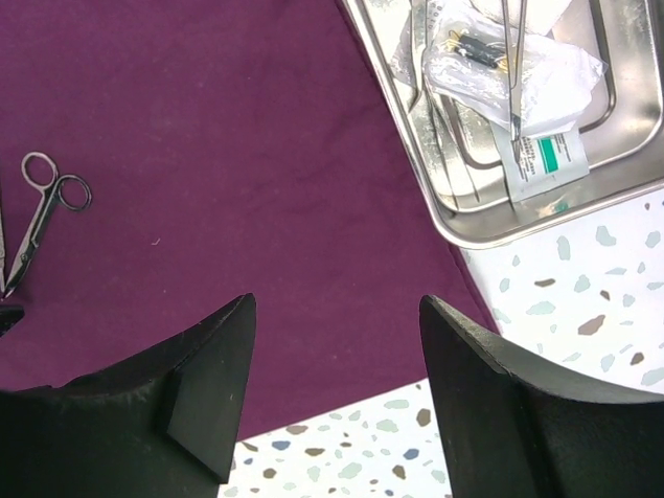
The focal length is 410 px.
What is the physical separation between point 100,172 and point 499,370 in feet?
0.988

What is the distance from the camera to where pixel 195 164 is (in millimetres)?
283

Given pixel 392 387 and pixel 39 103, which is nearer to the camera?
pixel 39 103

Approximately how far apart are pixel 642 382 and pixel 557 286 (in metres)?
0.117

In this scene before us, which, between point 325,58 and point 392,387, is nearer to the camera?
point 325,58

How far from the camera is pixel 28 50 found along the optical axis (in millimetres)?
267

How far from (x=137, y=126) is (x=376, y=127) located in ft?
0.524

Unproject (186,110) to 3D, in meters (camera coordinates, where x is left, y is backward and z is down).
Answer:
(0.095, -0.270, -0.090)

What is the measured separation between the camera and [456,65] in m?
0.237

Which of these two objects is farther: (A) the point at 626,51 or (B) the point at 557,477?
(A) the point at 626,51

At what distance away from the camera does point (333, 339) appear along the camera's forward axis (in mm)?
327

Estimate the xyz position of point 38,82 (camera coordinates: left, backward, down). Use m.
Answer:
(0.194, -0.274, -0.110)

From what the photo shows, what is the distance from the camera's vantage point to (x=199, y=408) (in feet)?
0.295

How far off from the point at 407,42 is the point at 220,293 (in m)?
0.219

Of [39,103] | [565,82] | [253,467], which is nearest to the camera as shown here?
[565,82]

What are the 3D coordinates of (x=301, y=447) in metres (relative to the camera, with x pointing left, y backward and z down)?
(0.028, -0.380, 0.185)

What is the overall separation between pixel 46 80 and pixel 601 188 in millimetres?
357

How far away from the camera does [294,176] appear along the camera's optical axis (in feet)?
0.914

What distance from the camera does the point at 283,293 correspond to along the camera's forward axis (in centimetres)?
31.5

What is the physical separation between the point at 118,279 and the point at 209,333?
261mm

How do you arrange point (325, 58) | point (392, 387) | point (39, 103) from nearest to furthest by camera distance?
point (325, 58)
point (39, 103)
point (392, 387)

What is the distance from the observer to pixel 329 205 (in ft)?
0.930

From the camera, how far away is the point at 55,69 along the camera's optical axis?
27.0cm
